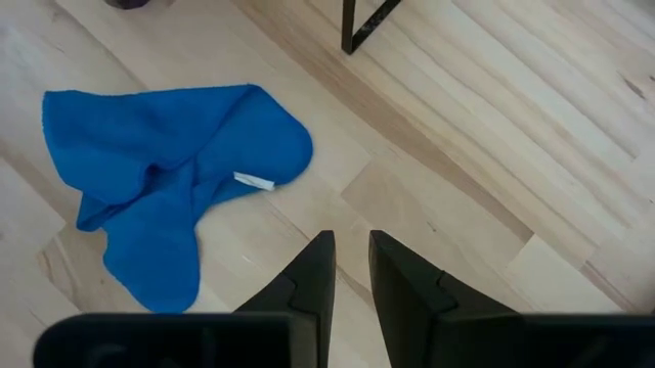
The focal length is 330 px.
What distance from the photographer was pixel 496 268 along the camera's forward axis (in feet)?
0.95

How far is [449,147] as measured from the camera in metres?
0.30

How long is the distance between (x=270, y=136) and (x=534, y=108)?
245 millimetres

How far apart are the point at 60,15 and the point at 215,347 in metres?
0.41

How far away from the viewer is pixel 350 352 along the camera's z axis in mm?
283

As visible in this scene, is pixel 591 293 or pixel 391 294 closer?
pixel 391 294

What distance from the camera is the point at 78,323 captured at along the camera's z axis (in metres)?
0.03

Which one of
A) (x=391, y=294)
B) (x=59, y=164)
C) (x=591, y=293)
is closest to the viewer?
(x=391, y=294)

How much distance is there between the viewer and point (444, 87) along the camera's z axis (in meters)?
0.31

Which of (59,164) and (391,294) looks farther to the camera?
(59,164)

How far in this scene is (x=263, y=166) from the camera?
0.968ft

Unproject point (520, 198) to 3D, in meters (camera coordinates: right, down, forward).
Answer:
(0.177, 0.012, 0.296)

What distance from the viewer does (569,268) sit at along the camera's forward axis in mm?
290

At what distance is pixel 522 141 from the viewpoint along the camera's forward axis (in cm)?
30.1

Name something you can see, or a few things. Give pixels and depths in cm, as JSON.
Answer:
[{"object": "cloth", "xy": [164, 175], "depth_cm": 28.1}]

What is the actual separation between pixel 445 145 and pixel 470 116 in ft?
0.12

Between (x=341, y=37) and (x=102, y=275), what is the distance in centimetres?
30.6

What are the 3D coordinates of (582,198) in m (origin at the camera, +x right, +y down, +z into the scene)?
(0.234, 0.012, 0.296)
